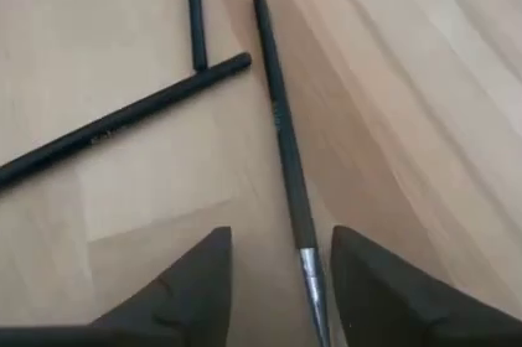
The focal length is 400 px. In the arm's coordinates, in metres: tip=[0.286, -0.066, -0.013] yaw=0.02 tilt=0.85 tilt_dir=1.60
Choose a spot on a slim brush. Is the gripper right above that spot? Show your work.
Slim brush: pixel (287, 161)
Going straight down, the gripper lands at: (284, 251)
Gap right in the picture ≈ 0.002 m
Gap up in the picture ≈ 0.028 m
Picture right, in the arm's axes = (cos(yaw), sin(yaw)) = (cos(0.02), sin(0.02)) = (1.000, 0.020)
Picture up, in the arm's axes = (-sin(yaw), cos(yaw)) = (-0.020, 1.000)
Move = gap right * picture right + gap up * picture up = 0.002 * (1.000, 0.020) + 0.028 * (-0.020, 1.000) = (0.001, 0.028) m
New position = tip + move = (0.286, -0.066) + (0.001, 0.028) = (0.287, -0.038) m
Length of the move = sqrt(0.001^2 + 0.028^2) = 0.028 m
Lined up (within 0.02 m)? 0.028 >= 0.02, so no
